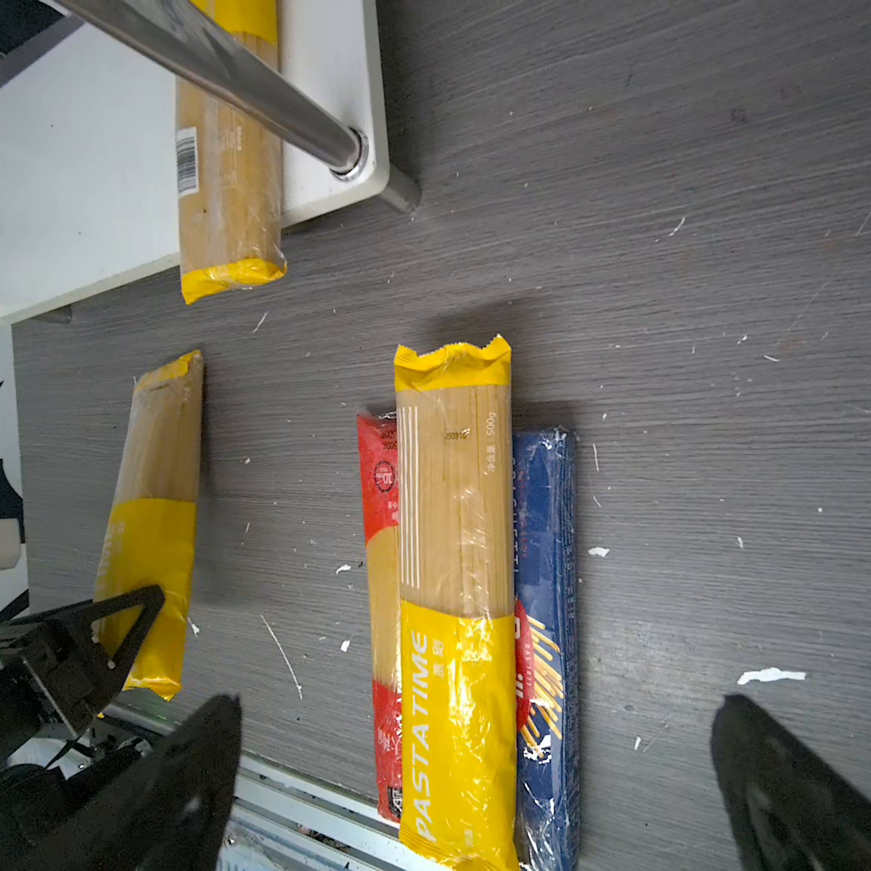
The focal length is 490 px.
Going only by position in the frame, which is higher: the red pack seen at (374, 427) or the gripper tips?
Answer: The red pack seen at (374, 427)
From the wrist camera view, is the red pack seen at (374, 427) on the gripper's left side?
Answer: Yes
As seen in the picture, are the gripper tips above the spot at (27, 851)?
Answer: Yes
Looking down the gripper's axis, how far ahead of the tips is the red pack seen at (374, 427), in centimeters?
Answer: Approximately 26.8 centimeters
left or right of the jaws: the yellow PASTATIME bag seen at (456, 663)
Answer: Left
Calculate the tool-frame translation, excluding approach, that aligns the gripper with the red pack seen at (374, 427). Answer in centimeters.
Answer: Left: 9.1 centimeters, down: 6.9 centimeters
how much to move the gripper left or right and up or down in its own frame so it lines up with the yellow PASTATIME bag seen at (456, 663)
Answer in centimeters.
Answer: Left: 2.3 centimeters, down: 16.1 centimeters
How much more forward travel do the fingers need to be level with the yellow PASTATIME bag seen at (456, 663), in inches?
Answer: Approximately 5.8 inches
